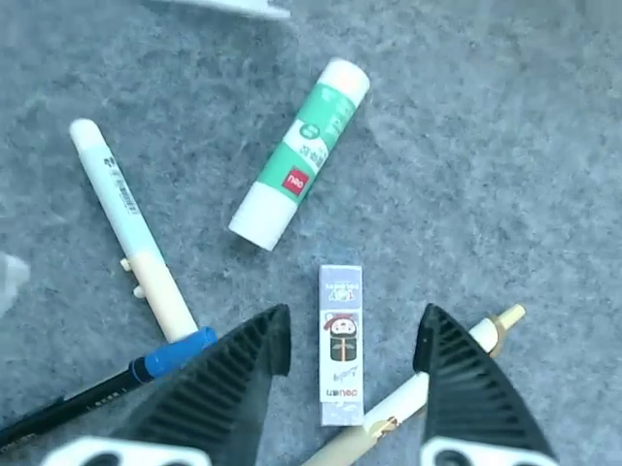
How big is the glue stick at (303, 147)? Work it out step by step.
Physical span: about 8.1 cm
Opposite edges: (248, 240), (354, 64)
Span in the image = sqrt((354 - 248)^2 + (240 - 64)^2) = 205 px
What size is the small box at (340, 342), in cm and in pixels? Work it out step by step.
Physical span: about 5.9 cm
Opposite edges: (339, 265), (342, 425)
Span in the image = sqrt((342 - 339)^2 + (425 - 265)^2) = 160 px
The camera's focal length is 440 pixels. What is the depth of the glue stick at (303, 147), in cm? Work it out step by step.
Distance = focal length * physical span / span in the image = 440 * 8.1 / 205 = 17.4 cm
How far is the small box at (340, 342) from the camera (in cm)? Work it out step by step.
Distance = focal length * physical span / span in the image = 440 * 5.9 / 160 = 16.2 cm
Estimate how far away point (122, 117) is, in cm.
18.7
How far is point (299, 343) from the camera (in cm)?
17.8
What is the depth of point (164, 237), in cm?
18.2
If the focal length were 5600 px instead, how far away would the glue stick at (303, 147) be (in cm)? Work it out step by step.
Distance = focal length * physical span / span in the image = 5600 * 8.1 / 205 = 221.3 cm
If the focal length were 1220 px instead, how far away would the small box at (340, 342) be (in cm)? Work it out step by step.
Distance = focal length * physical span / span in the image = 1220 * 5.9 / 160 = 45.0 cm
